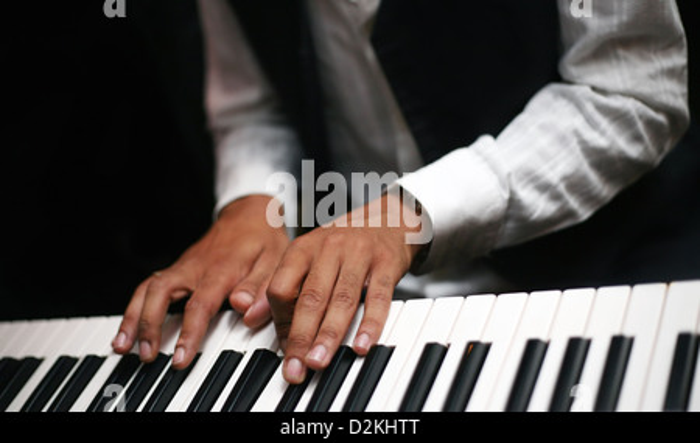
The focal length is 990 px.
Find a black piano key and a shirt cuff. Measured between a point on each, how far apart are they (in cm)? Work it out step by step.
Black piano key: pixel (570, 375), depth ≈ 59.0 cm
Shirt cuff: pixel (461, 202), depth ≈ 76.1 cm
Offset in the image plane ≈ 11.6 cm
Depth offset = 76.1 - 59.0 = 17.1 cm
Straight-line distance = √(offset in the image plane² + depth offset²) = √(11.6² + 17.1²) = 20.7 cm
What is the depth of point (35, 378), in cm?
76.0
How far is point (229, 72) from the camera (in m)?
1.058
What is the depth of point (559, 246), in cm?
90.2
